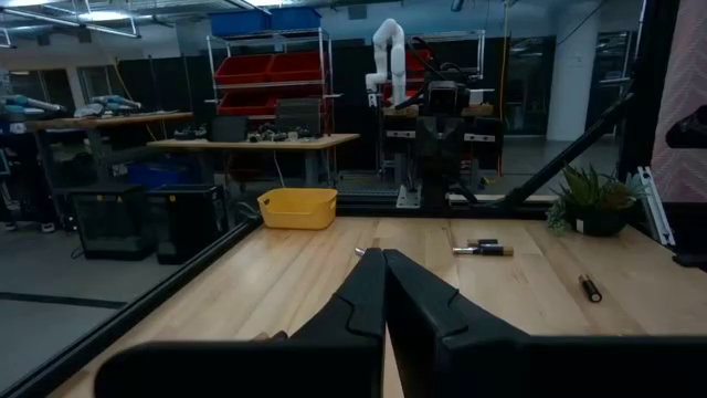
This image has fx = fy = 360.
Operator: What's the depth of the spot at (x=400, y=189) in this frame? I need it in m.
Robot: 0.879 m
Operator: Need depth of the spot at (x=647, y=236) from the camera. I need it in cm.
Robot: 61.4 cm
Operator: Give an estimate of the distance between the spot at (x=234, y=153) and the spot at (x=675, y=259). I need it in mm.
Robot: 3319 mm
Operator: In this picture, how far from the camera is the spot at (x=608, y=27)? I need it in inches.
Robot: 161.3 in
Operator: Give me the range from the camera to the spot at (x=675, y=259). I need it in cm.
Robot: 52.3 cm
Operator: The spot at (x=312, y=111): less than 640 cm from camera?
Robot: yes
